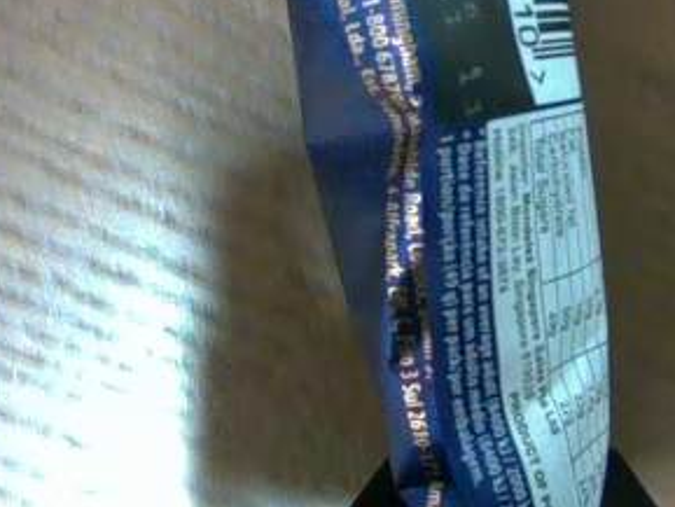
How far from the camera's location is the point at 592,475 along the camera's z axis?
71 millimetres

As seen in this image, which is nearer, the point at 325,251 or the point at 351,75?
the point at 351,75

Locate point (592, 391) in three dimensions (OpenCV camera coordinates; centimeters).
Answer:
(2.4, 1.3, 7.1)

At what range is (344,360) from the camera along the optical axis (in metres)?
0.098

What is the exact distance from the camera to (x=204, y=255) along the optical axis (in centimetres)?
9.6

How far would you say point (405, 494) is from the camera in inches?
2.84

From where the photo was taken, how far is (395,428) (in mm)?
70

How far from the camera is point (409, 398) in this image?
0.223 feet

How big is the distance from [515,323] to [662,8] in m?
0.047

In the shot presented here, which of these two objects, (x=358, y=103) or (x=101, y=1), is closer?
(x=358, y=103)

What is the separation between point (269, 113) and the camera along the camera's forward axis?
92mm

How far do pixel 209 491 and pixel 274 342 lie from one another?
22 millimetres

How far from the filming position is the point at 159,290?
0.098m

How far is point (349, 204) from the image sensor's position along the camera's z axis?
0.228 feet

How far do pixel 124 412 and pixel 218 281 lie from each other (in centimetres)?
2.0

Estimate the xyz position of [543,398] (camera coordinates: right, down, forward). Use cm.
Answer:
(1.9, 1.3, 6.7)

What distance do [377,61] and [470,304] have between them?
22 millimetres

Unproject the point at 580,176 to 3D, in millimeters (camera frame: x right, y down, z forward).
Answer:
(22, -7, 67)

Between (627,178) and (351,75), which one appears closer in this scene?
(351,75)
